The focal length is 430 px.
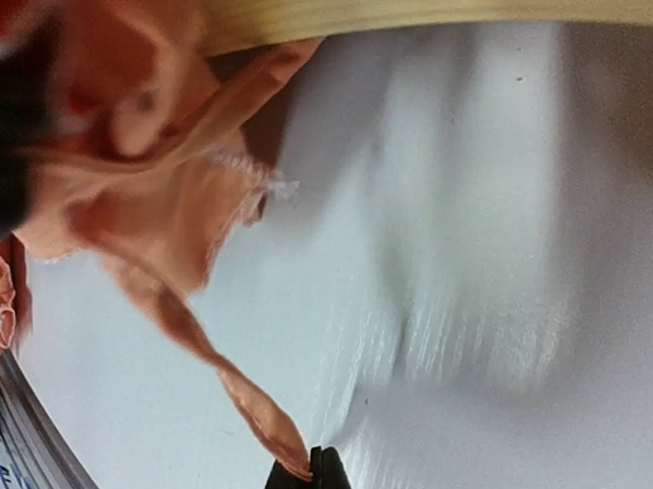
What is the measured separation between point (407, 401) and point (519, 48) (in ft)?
0.306

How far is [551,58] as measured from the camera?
0.088 metres

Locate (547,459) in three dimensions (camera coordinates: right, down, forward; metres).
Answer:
(0.051, 0.049, 0.083)

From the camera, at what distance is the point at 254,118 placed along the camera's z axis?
0.475ft

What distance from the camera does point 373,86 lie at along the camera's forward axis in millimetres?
117

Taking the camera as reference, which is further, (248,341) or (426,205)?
(248,341)

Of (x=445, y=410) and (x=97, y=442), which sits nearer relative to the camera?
(x=445, y=410)

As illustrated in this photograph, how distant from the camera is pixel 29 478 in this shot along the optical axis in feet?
0.918

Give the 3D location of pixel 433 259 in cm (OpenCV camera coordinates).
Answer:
(2.6, 0.4, 10.5)

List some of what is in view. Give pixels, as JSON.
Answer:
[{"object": "thin orange fabric tie", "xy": [251, 406]}]

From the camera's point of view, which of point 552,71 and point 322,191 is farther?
point 322,191

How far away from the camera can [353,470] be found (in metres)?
0.114

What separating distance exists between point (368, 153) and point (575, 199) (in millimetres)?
56

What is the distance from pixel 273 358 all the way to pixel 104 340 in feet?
0.408

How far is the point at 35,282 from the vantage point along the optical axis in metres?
0.284

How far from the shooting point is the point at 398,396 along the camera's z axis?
10.8 centimetres

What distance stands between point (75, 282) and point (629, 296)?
0.267m

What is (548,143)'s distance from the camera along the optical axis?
0.291 ft
